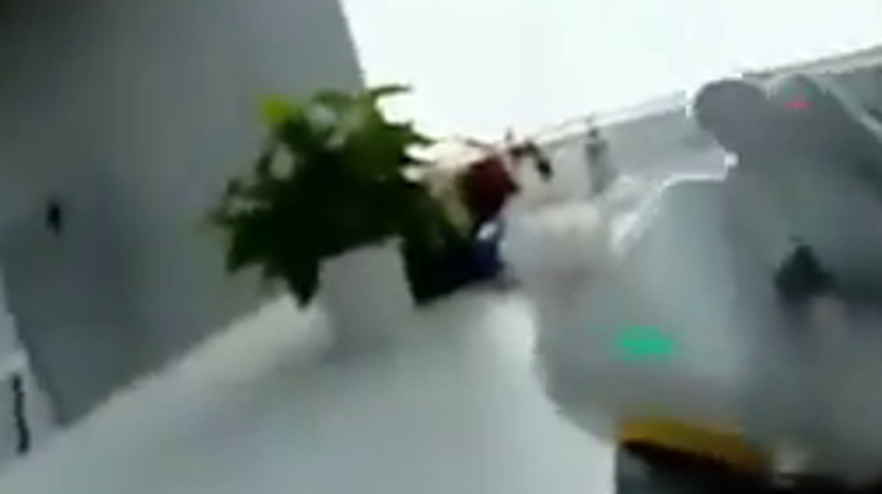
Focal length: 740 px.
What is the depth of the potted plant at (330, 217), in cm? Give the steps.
Real size ≈ 27.5 cm
Edges: (290, 287), (391, 115)
Apparent size = √((391 − 290)² + (287 − 115)²) = 199 px
Depth = focal length × real size / apparent size = 740 × 27.5 / 199 = 102.3 cm
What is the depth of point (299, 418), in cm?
78.1
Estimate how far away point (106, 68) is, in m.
2.517
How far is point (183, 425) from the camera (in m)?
0.895
